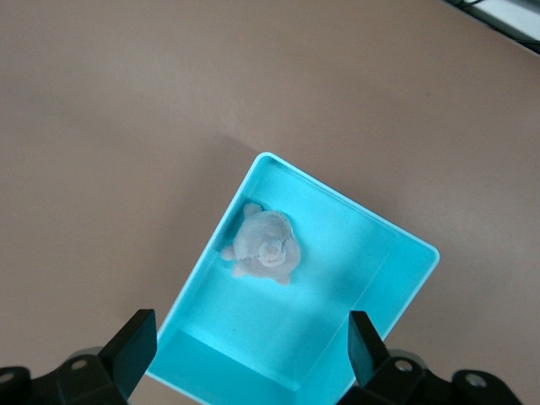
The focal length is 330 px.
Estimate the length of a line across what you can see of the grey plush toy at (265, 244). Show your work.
Real span ≈ 9.0 cm
Opposite edges: (251, 275), (280, 214)
Span in the image = √((280 - 251)² + (275 - 214)²) = 68 px
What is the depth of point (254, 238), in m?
0.41
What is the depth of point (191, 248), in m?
0.49
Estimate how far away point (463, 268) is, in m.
0.48
